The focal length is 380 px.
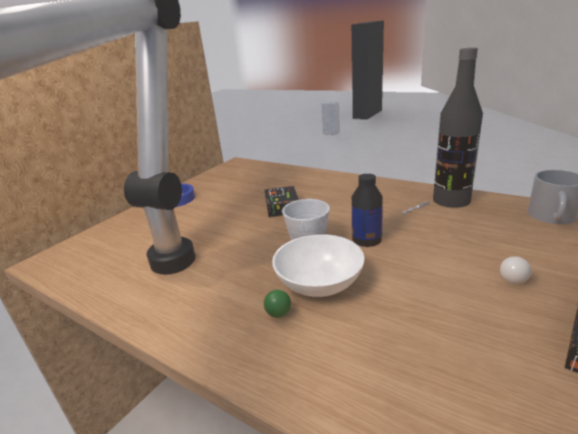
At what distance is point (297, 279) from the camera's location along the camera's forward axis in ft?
2.04

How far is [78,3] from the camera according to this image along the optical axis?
39.6 centimetres

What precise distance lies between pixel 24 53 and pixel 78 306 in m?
0.43

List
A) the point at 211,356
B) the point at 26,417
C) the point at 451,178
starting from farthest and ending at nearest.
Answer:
the point at 26,417, the point at 451,178, the point at 211,356

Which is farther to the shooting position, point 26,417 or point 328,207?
point 26,417

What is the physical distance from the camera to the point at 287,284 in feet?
1.83

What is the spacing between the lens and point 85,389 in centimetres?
101.2

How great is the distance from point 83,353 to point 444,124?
1013 millimetres

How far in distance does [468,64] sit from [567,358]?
504mm

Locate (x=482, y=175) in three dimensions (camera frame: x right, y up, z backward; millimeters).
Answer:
(1235, 265, -2453)

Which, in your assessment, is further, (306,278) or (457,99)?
(457,99)

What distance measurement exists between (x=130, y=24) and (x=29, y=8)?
169 mm

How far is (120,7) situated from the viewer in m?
0.46

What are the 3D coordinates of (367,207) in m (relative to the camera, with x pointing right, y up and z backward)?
(0.134, 0.017, -0.658)

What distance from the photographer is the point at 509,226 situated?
2.343ft

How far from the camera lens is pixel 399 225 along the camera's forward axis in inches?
29.68

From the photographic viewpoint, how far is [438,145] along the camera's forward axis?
2.534 ft
